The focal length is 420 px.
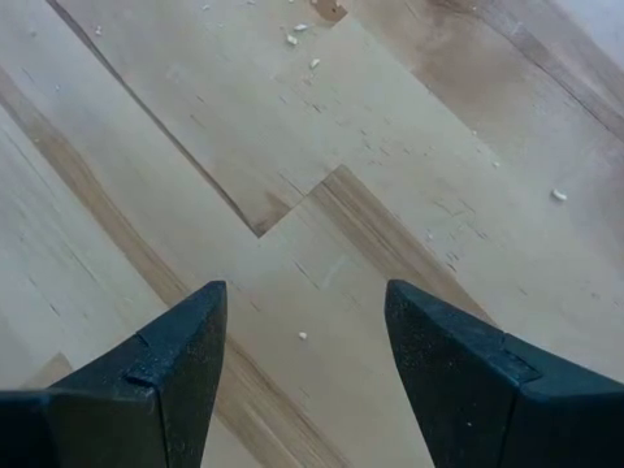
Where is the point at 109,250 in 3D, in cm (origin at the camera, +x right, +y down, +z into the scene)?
(-8.0, 0.6, 16.1)

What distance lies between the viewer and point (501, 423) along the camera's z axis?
2.64 inches

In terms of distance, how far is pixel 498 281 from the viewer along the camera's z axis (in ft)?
0.53

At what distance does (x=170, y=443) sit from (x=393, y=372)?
11.0 cm

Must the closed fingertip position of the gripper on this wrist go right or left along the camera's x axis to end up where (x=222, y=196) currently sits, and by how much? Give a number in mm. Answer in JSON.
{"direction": "left", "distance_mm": 36}

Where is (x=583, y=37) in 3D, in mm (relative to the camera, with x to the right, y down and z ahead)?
(103, -76, 170)

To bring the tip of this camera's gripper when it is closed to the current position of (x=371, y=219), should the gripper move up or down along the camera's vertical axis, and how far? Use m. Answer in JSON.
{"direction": "up", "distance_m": 0.024}

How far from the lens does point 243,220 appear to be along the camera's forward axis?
16.2cm

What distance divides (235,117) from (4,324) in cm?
12.4

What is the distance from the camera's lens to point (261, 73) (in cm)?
16.8

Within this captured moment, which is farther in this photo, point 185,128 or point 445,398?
point 185,128

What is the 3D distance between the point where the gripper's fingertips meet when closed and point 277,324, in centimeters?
5.3

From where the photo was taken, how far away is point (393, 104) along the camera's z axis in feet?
0.55

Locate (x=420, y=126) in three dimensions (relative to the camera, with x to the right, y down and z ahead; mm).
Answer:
(41, -41, 167)

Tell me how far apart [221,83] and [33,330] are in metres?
0.12

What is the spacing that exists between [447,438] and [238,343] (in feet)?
0.30

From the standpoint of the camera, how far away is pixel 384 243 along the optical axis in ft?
0.53

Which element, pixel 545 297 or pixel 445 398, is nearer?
pixel 445 398

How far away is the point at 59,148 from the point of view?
0.540 ft

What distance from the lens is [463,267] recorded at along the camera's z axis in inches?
6.35

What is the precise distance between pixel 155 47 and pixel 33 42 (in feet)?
0.18

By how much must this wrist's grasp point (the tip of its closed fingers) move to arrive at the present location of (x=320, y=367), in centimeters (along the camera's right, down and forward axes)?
(0.2, 3.1, 4.7)

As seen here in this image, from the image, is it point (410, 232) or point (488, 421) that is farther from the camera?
point (410, 232)

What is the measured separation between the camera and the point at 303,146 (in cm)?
16.5

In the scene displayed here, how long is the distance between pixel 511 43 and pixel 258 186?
113 mm
